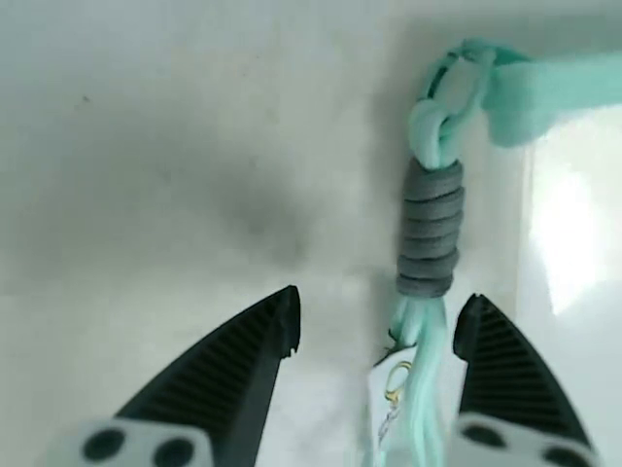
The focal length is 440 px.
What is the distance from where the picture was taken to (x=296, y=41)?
131 mm

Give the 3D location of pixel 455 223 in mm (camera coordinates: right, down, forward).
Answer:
(47, -1, 139)

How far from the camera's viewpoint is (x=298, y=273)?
156mm

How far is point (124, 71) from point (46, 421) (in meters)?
0.135

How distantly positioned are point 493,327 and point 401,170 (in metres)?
0.059

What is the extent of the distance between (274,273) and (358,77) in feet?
0.233

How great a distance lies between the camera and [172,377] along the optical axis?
94 millimetres

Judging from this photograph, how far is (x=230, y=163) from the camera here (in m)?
0.142

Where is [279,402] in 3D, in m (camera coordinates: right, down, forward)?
(-0.010, 0.069, 0.173)

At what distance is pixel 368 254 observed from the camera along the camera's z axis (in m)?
0.155

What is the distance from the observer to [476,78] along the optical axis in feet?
0.431

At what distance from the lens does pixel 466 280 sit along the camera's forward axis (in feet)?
0.532

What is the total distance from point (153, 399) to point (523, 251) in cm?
13.3

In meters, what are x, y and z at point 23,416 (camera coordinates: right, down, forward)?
(-0.108, 0.073, 0.168)

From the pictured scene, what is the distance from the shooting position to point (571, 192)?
15.4 centimetres

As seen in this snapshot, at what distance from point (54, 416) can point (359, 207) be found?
0.461 feet

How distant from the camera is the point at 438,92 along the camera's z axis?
136 millimetres

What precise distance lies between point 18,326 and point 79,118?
0.257 ft
